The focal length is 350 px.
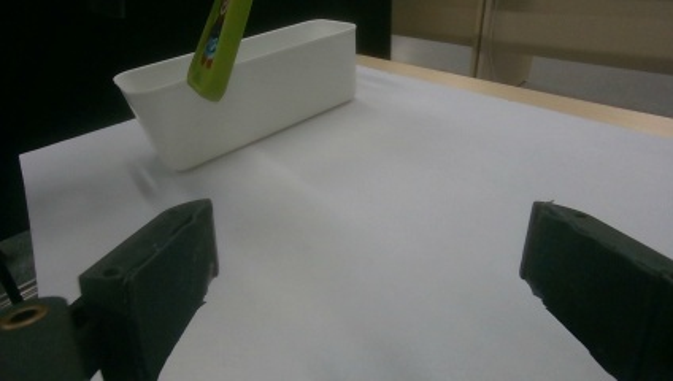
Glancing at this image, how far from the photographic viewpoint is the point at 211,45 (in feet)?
0.84

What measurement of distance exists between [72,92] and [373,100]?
0.71 meters

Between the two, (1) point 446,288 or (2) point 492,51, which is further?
(2) point 492,51

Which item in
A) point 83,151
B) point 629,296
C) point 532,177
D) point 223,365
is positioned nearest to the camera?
point 629,296

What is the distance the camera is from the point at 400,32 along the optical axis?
1915 millimetres

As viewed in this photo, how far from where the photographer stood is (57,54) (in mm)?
721

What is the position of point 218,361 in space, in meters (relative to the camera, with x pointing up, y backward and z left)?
(-0.101, -0.201, 0.069)

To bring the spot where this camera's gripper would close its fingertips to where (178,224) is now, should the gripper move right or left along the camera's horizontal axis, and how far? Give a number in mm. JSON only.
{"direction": "left", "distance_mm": 44}

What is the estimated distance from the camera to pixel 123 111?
82.1cm

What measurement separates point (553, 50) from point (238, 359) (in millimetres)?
1731

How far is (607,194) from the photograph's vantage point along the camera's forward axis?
27.7 cm

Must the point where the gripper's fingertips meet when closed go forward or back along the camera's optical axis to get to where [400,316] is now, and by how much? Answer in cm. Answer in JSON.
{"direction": "forward", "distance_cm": 9.9}

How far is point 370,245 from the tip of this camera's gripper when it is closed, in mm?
155

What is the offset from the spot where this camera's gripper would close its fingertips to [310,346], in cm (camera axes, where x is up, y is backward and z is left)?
(-8.6, -9.0, 2.4)

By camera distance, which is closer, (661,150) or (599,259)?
(599,259)

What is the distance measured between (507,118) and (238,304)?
0.35 metres

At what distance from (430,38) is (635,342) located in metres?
1.98

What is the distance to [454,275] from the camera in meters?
0.23

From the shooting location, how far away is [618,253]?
68 mm

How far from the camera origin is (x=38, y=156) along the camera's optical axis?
446 millimetres

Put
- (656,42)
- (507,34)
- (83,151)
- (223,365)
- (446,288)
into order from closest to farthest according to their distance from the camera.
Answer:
(223,365), (446,288), (83,151), (656,42), (507,34)

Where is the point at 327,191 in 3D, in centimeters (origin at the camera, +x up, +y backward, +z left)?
(-0.1, -32.0, 0.8)

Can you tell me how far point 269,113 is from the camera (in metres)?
0.40

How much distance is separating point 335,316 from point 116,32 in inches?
32.50

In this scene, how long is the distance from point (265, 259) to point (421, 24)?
1.86 m

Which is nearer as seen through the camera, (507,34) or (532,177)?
(532,177)

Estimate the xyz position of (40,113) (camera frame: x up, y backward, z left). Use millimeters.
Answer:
(170, -760, 656)
